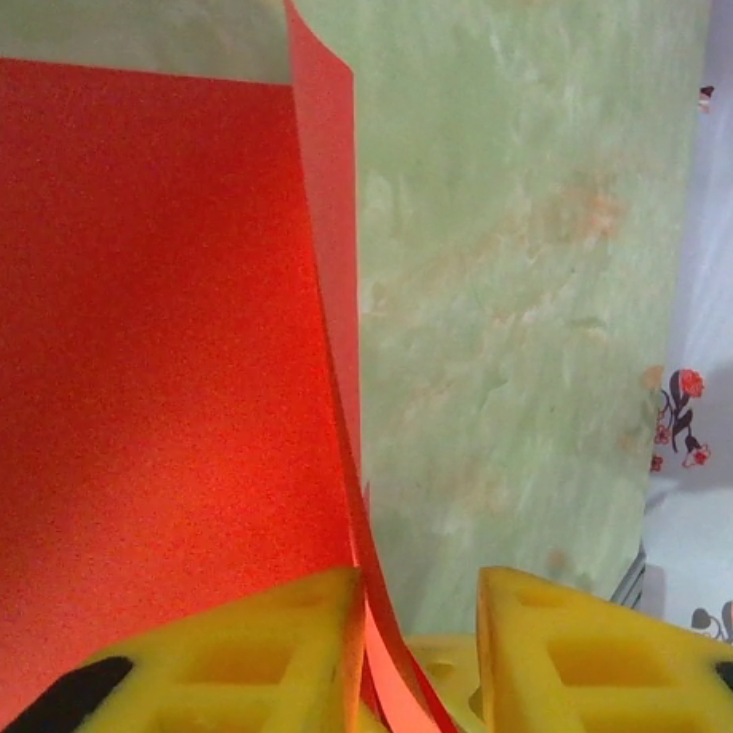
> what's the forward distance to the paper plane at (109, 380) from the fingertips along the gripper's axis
~0.8in.
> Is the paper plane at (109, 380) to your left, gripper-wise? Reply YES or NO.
YES.
